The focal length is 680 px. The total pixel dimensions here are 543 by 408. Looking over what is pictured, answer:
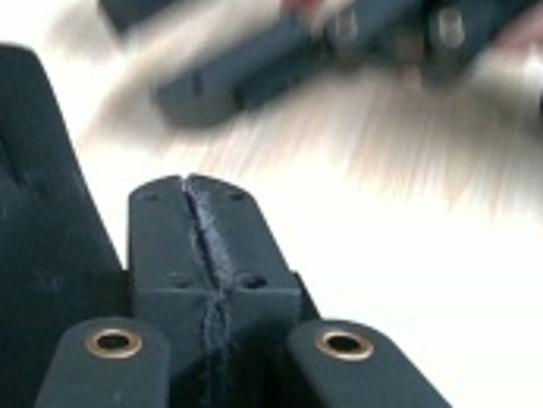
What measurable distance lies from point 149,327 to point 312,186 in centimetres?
15.2

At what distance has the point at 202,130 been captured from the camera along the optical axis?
18.3 centimetres

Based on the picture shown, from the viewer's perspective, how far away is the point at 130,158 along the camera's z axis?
0.192 metres

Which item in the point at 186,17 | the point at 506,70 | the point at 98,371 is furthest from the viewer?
the point at 506,70

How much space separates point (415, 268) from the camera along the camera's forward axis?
0.741ft

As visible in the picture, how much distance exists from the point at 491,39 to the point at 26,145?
11.2 centimetres

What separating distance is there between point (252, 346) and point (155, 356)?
0.058 feet

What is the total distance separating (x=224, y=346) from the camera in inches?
3.28

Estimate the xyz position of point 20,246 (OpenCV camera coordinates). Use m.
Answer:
(-0.060, 0.010, 0.155)

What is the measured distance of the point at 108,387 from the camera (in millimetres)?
64

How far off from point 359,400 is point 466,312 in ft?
0.552

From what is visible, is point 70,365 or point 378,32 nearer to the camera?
point 70,365

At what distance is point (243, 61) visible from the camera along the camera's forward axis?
167mm

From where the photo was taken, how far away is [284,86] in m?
0.178

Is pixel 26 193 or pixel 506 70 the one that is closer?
pixel 26 193

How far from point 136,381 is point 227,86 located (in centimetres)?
11.3

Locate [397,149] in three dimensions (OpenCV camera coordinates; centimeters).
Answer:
(4.2, -1.9, 25.4)

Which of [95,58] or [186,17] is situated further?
[186,17]

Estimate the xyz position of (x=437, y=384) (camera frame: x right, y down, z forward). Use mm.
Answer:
(45, 50, 205)

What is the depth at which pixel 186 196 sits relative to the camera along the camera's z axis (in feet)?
0.350

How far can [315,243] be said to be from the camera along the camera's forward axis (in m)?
0.210

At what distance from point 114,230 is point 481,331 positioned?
0.390ft

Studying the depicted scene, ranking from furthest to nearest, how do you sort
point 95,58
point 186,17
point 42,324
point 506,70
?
point 506,70 > point 186,17 > point 95,58 > point 42,324
